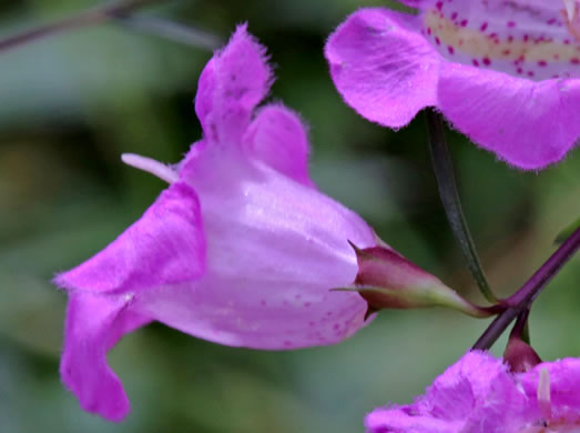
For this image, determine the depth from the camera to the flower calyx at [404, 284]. 0.10 m.
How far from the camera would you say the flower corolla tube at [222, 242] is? 0.10 m.
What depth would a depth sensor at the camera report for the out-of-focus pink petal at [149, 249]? 0.09 m.
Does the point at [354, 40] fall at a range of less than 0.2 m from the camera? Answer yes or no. Yes.
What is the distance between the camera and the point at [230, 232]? 0.10 m.
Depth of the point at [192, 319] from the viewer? 0.10 m.
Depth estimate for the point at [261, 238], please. 0.10 m.
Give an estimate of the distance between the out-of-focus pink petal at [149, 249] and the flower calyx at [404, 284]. 0.02 m.
